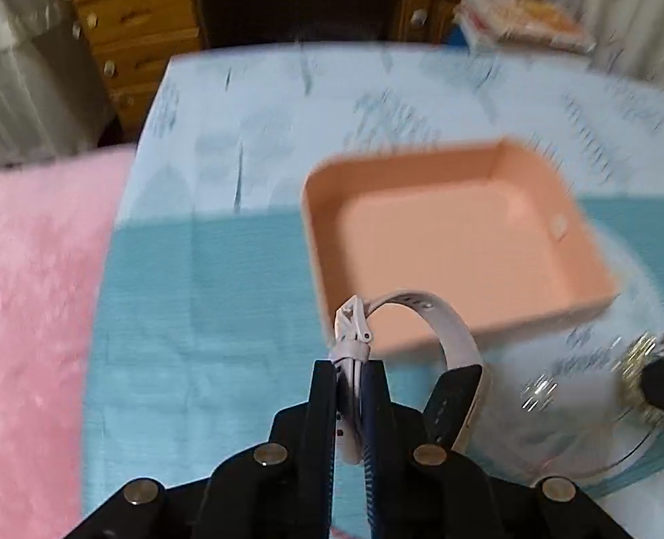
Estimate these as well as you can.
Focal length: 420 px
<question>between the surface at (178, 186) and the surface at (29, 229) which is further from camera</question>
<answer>surface at (29, 229)</answer>
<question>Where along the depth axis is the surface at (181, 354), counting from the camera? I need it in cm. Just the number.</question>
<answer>24.3</answer>
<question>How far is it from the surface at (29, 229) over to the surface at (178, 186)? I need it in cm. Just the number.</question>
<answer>30.3</answer>
